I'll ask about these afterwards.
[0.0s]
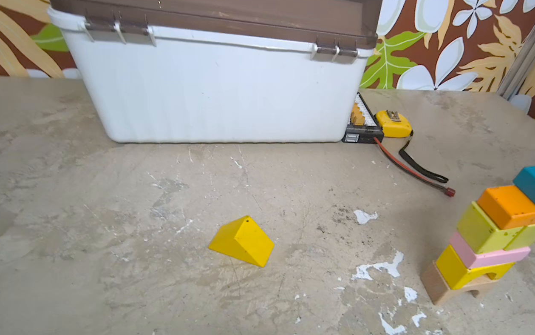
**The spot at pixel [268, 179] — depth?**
0.364 meters

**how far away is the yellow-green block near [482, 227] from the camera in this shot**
0.191 meters

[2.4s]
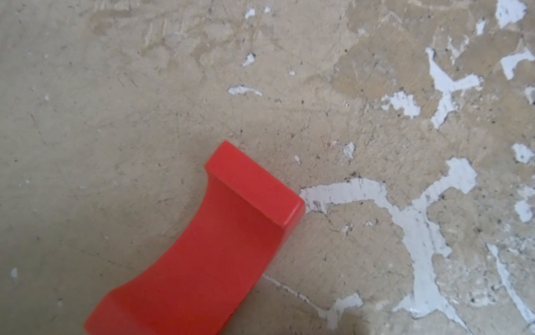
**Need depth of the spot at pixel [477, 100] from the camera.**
0.108 meters

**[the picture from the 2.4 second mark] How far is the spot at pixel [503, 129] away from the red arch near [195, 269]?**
0.128 meters

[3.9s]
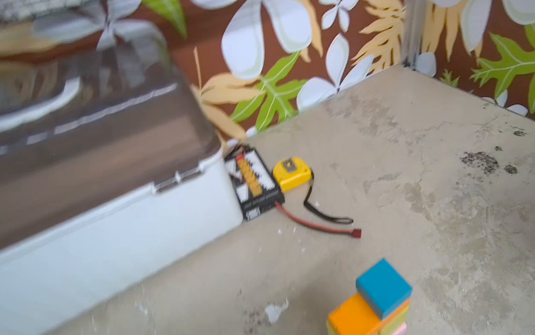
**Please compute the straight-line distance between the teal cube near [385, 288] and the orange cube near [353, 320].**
0.032 meters

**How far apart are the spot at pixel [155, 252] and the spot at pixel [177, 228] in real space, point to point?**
0.042 meters

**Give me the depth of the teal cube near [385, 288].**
0.187 meters

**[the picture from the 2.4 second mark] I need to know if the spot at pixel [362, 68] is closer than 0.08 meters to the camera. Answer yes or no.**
no

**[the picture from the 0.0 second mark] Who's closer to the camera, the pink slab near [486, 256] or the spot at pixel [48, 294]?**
the pink slab near [486, 256]

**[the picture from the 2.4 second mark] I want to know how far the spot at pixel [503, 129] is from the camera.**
0.103 meters

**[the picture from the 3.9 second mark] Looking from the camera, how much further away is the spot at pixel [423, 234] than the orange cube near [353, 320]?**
0.160 meters

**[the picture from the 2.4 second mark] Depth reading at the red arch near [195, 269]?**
0.097 meters

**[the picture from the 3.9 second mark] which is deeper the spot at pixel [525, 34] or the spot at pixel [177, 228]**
the spot at pixel [525, 34]

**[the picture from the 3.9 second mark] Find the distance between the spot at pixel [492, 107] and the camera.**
0.504 meters

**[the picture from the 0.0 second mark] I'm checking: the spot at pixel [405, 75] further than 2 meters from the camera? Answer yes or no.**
no

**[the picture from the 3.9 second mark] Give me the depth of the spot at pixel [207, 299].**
0.368 meters

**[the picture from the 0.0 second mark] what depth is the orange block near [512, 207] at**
0.176 meters

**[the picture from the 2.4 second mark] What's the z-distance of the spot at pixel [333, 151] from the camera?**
0.112 meters

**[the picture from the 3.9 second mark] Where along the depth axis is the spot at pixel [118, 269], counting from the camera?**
0.378 meters

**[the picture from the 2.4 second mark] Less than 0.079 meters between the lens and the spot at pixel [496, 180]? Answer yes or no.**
no

